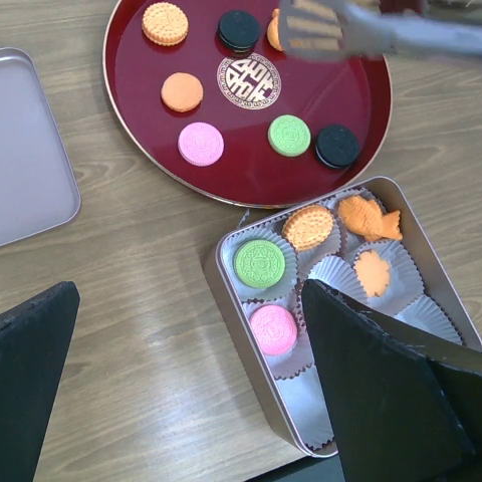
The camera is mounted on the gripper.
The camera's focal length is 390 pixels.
1. To check whether a tray fits between them, you run a ruler from the orange cookie near <166, 24> toward the green cookie near <288, 133>. Which way in the picture does it point, left or right? Answer in JSON.
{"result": "right"}
2. If a robot asked for the rightmost of the orange cookie near <166, 24> and the green cookie near <288, 133> picked the orange cookie near <166, 24>, did it make a mistake? Answer in JSON.
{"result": "yes"}
